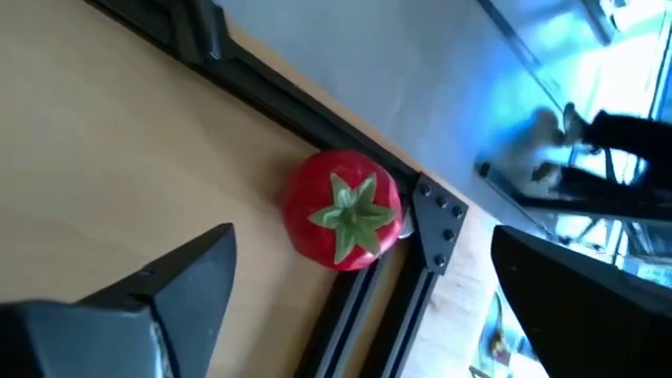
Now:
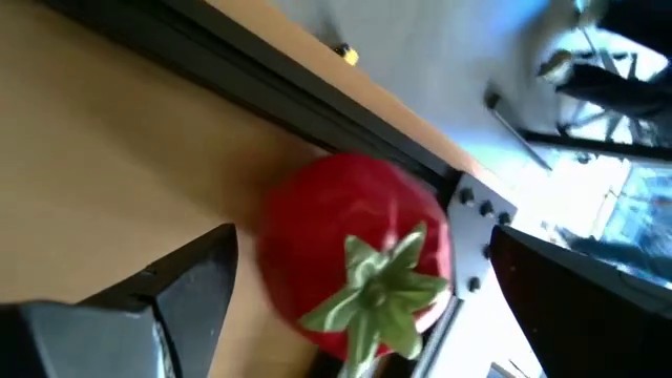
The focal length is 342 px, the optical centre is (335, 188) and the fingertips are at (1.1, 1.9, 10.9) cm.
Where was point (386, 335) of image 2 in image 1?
[359, 240]
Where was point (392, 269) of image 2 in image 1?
[359, 202]
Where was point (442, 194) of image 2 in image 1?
[408, 188]
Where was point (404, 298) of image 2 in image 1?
[369, 220]
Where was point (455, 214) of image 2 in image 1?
[417, 201]
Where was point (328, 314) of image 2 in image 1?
[324, 216]
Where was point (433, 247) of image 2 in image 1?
[384, 191]
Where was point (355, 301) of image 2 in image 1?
[339, 217]
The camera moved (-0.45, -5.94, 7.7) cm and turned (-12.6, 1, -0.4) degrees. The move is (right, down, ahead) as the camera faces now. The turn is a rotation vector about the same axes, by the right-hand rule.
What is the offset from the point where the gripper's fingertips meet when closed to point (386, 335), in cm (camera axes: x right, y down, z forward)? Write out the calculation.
In image 1: (359, 240)
Lens distortion: small
Corrected for the turn = (359, 240) rotated by (12.6, -1, 0.4) degrees = (353, 164)
Disparity in y = 164 − 335 = -171 px
Pixels from centre = 164 − 188 = -24 px
Depth = (focal length × move down − pixels from centre × move ahead) ÷ disparity = (342 × (-5.94) − (-24) × 7.7) ÷ (-171) = (-2031.48 − (-184.8)) ÷ (-171) = -1846.68 ÷ (-171) = 10.8 cm
Right of the camera = (x − centre x) × depth ÷ focal length = (386 − 335) × 10.8 ÷ 342 = 1.6 cm
Down from the camera = (y − centre y) × depth ÷ focal length = (335 − 188) × 10.8 ÷ 342 = 4.6 cm
Offset = (right, down, depth) − fingertips = (1.6, 4.6, 10.8) − (1.1, 1.9, 10.9) = (0.5, 2.7, -0.1) cm
Between the fingers? no
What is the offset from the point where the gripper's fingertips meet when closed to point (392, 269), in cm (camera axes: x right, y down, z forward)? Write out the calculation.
In image 1: (359, 202)
Lens distortion: small
Corrected for the turn = (359, 202) rotated by (12.6, -1, 0.4) degrees = (353, 126)
Disparity in y = 126 − 269 = -143 px
Pixels from centre = 126 − 188 = -62 px
Depth = (focal length × move down − pixels from centre × move ahead) ÷ disparity = (342 × (-5.94) − (-62) × 7.7) ÷ (-143) = (-2031.48 − (-477.4)) ÷ (-143) = -1554.08 ÷ (-143) = 10.9 cm
Right of the camera = (x − centre x) × depth ÷ focal length = (392 − 335) × 10.9 ÷ 342 = 1.8 cm
Down from the camera = (y − centre y) × depth ÷ focal length = (269 − 188) × 10.9 ÷ 342 = 2.6 cm
Offset = (right, down, depth) − fingertips = (1.8, 2.6, 10.9) − (1.1, 1.9, 10.9) = (0.7, 0.7, 0.0) cm
Between the fingers? yes
